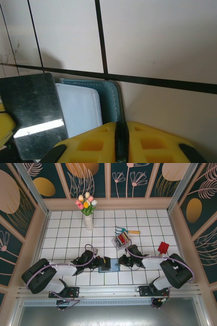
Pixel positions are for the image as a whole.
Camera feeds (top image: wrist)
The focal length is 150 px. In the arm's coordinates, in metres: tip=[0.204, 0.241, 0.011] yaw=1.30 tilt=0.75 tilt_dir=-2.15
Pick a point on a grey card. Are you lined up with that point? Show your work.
Grey card: pixel (33, 111)
Going straight down, the gripper lands at: (122, 129)
Gap right in the image: about -0.086 m
Gap up in the image: about -0.007 m (as if seen from straight overhead; perspective puts the point's pixel above the landing spot)
Image right, in the arm's axes = (cos(yaw), sin(yaw)) = (cos(1.30), sin(1.30)) = (0.267, 0.964)
Image up, in the arm's axes = (-sin(yaw), cos(yaw)) = (-0.964, 0.267)
Move = gap right * image right + gap up * image up = -0.086 * (0.267, 0.964) + (-0.007) * (-0.964, 0.267) = (-0.016, -0.085) m
Target = tip + move = (0.204, 0.241) + (-0.016, -0.085) = (0.188, 0.156) m
Length of the move = sqrt((-0.016)^2 + (-0.085)^2) = 0.086 m
Lined up (within 0.02 m)? 0.086 >= 0.02, so no
